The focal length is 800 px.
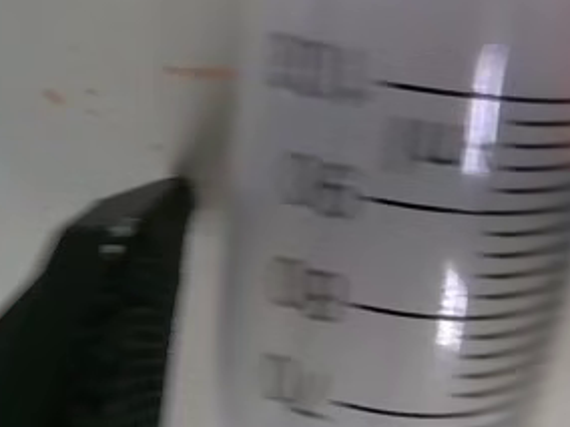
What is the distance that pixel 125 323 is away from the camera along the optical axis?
78 millimetres

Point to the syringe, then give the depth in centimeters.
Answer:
(426, 263), 8.3 centimeters

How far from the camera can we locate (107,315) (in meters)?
0.073

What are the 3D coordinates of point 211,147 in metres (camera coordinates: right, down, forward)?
(-0.010, -0.009, 0.108)

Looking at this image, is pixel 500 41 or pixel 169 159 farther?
pixel 169 159

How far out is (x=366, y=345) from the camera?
87mm

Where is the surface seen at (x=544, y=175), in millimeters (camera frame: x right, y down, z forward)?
(28, -4, 84)

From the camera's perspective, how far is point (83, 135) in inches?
4.29

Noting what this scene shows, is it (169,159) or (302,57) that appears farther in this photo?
(169,159)

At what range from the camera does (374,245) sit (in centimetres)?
8.3

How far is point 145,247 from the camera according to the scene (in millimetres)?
86

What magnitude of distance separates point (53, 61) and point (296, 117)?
4.1cm

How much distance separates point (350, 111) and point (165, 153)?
0.037 meters

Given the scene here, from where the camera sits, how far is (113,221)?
0.086 metres

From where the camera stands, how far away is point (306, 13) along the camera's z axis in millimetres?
79

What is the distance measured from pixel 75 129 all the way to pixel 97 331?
45 millimetres

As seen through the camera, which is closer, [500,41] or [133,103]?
[500,41]
